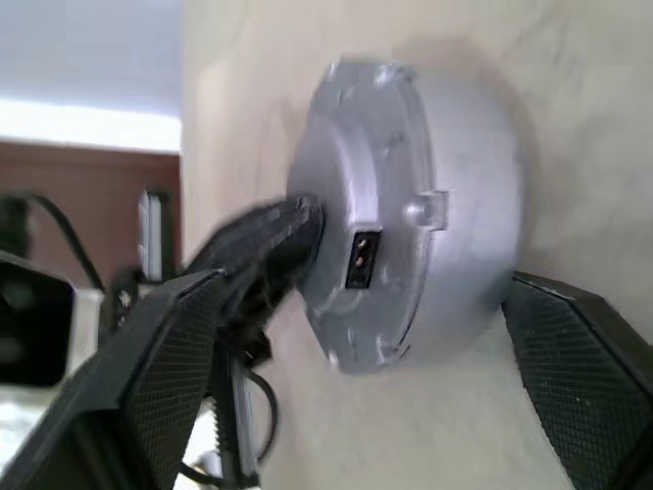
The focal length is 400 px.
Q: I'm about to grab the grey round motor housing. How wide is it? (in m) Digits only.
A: 0.050
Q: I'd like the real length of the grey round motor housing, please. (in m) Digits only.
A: 0.070
